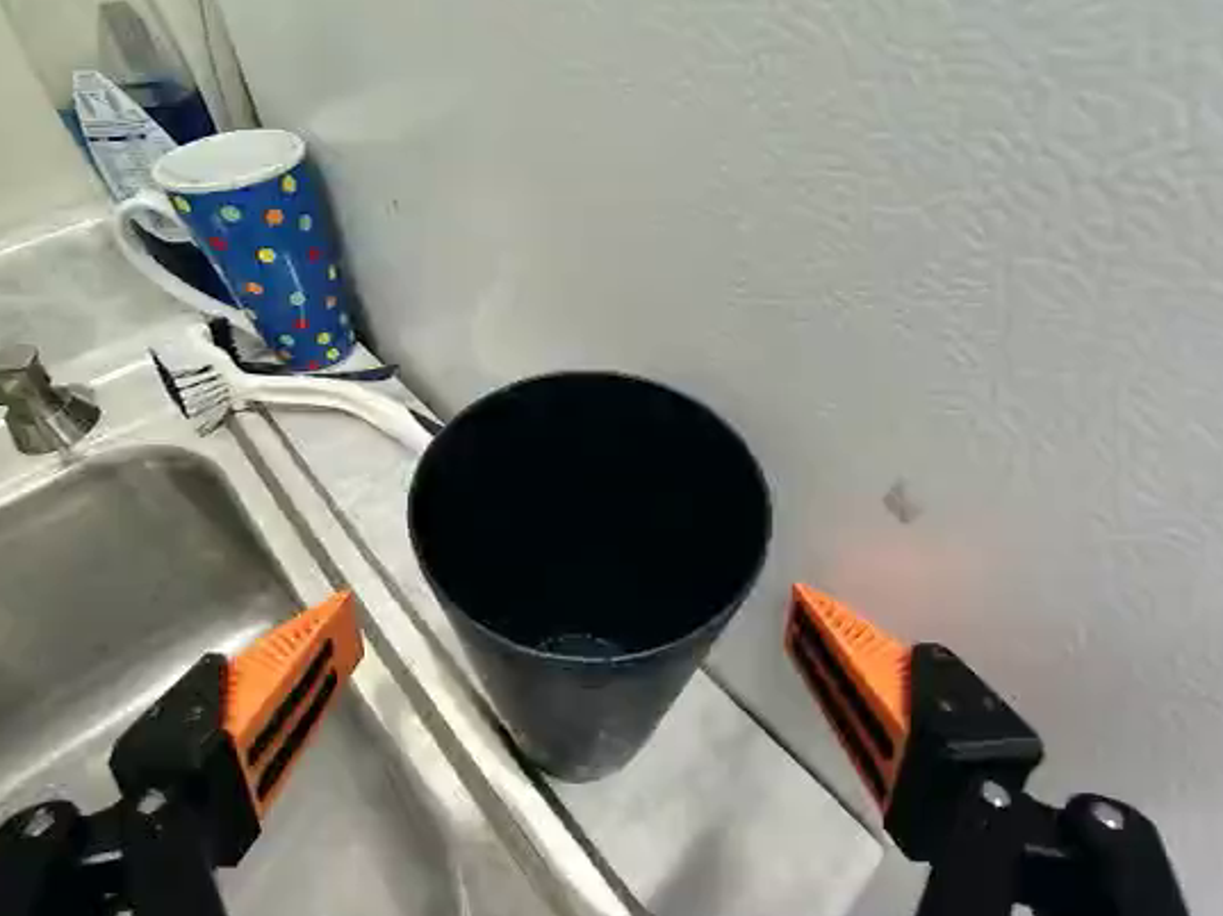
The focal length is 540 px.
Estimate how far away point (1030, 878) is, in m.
0.100
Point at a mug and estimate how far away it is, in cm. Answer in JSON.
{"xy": [235, 192], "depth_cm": 30.7}
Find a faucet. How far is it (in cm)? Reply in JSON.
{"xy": [48, 415], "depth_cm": 36.1}
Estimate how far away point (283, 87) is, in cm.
32.8
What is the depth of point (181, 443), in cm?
37.5
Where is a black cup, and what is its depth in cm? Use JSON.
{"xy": [588, 511], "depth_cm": 19.5}
